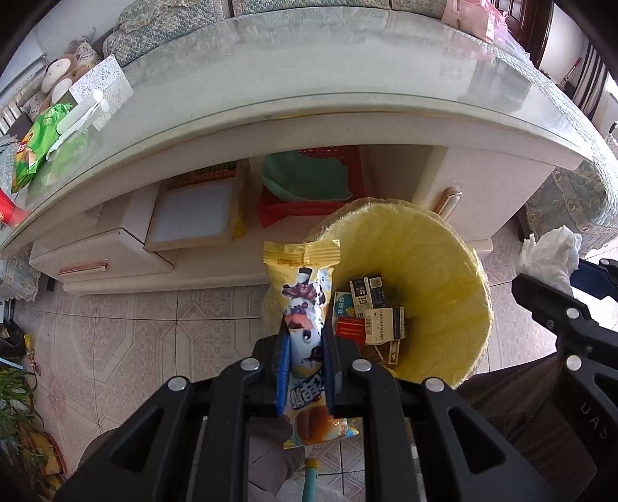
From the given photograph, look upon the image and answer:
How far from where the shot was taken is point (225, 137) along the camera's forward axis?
0.490ft

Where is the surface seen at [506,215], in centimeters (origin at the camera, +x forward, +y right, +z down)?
(34.4, 40.4, -8.9)

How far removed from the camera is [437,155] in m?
0.23

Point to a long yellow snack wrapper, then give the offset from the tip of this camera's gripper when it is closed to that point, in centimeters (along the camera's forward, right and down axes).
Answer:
(305, 309), offset (-2.6, 0.0, -1.3)

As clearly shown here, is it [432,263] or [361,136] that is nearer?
[361,136]

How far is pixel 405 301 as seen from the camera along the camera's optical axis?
1.395ft

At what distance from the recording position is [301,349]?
0.324ft

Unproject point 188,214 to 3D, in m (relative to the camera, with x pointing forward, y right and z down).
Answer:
(0.405, -0.224, -0.086)

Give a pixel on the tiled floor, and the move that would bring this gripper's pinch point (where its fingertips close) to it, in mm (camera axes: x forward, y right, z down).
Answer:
(135,328), offset (422, -510, 171)

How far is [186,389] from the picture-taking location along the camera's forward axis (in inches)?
2.47

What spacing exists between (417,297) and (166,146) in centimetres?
42.0

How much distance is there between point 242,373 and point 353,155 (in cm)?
52.2

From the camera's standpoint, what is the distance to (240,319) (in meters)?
0.55

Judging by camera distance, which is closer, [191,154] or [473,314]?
[191,154]

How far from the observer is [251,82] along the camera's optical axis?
0.480ft

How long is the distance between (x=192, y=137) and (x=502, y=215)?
51.4cm

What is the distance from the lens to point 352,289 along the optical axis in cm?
45.5

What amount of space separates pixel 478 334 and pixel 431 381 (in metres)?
0.24

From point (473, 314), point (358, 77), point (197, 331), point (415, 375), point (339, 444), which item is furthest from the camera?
point (197, 331)
